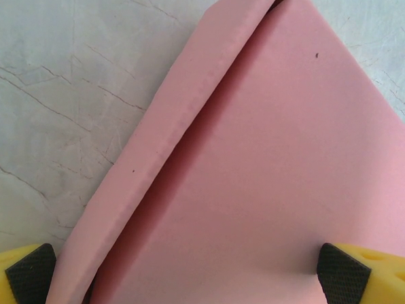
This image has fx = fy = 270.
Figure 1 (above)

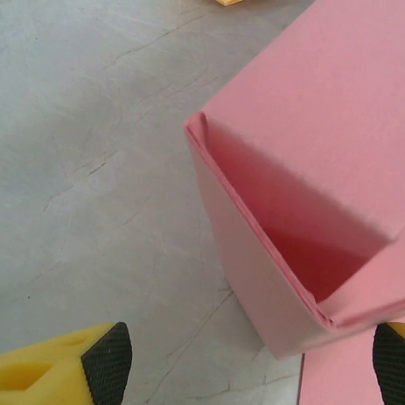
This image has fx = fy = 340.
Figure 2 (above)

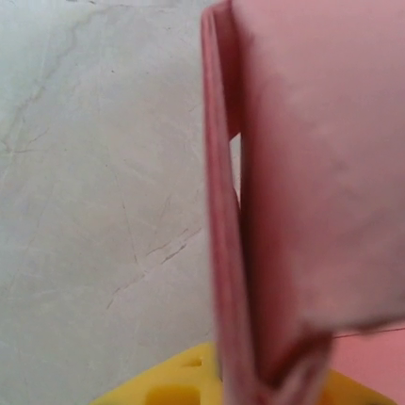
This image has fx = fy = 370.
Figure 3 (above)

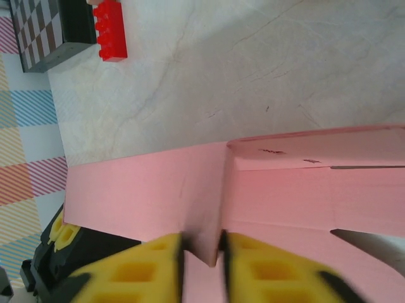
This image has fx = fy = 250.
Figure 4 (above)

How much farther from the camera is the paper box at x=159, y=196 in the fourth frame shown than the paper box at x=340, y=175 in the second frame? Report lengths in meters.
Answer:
0.053 meters
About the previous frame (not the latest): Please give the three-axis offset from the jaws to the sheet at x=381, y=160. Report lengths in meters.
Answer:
right by 0.040 meters, up by 0.044 meters, forward by 0.031 meters
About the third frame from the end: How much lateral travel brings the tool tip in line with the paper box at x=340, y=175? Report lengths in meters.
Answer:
right by 0.014 meters
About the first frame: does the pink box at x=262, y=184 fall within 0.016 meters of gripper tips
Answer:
nope
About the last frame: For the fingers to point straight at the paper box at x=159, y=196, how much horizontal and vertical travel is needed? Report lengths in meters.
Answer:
left by 0.019 meters, up by 0.007 meters
